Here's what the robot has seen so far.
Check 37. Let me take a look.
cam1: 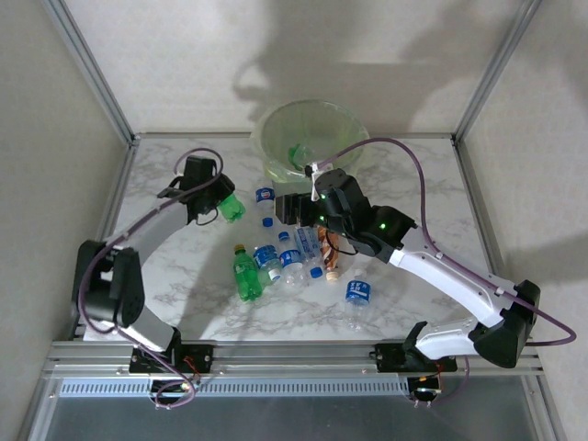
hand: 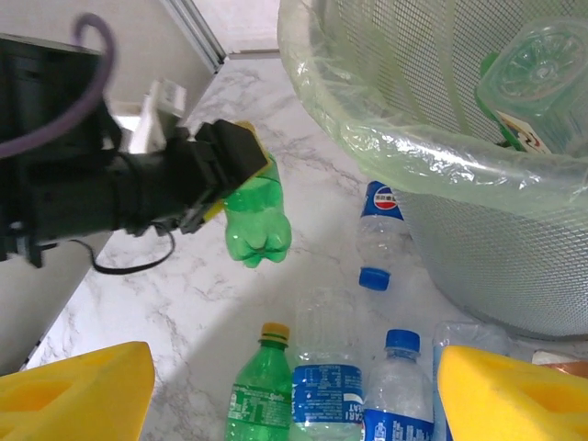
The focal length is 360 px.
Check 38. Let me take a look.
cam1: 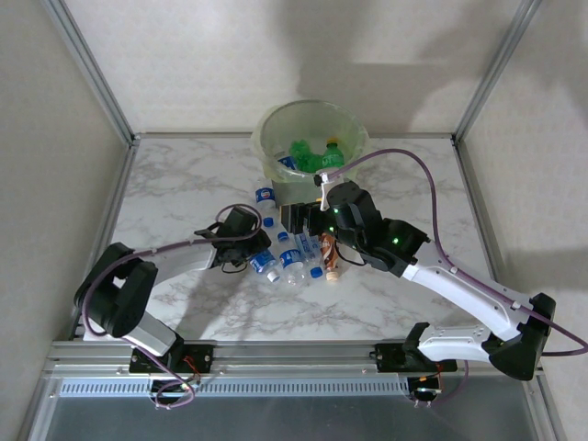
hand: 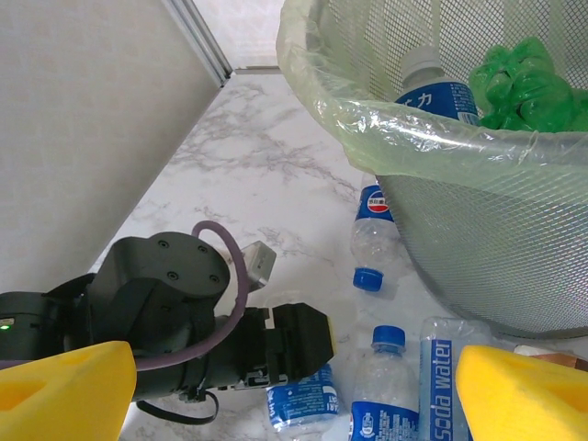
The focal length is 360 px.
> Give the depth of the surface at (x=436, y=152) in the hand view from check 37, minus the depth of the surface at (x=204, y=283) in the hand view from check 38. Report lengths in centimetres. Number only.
-9.8
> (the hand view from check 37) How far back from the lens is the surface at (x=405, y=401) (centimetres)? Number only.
29.0
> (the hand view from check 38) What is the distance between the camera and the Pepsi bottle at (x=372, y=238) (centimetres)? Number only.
39.6
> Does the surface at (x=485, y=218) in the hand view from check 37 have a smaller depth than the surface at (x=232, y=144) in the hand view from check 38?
yes
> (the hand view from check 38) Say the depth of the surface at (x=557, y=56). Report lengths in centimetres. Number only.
31.2
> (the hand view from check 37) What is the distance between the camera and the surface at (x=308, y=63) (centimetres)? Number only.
16.4
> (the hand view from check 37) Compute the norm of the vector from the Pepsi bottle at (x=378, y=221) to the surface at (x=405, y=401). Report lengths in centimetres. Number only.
16.9
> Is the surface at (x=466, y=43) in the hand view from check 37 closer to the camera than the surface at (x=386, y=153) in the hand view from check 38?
no
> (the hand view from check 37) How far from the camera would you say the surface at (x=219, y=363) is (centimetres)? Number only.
42.5
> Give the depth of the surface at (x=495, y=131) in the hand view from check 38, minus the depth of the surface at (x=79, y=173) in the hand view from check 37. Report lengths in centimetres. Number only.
-10.9
